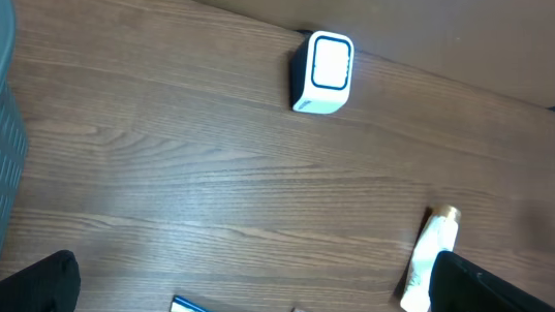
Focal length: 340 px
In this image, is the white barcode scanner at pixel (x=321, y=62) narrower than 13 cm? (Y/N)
Y.
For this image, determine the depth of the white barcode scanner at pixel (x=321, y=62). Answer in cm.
55.4 cm.
